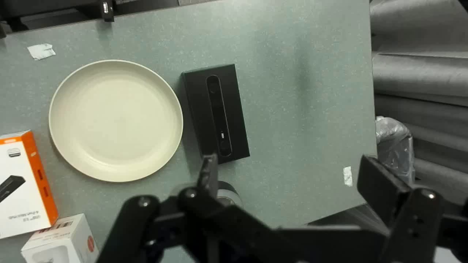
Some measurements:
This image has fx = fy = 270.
Tell me the distance from the camera to the plate. Tell me briefly.
Answer:
I'd estimate 22.2 inches.
How wide is the black box at [212, 88], so I know how far to open the claw? Tell me briefly.
Answer:
Roughly 4.0 inches.
How long is the black box at [212, 88] please? Tell me briefly.
Answer:
About 7.8 inches.
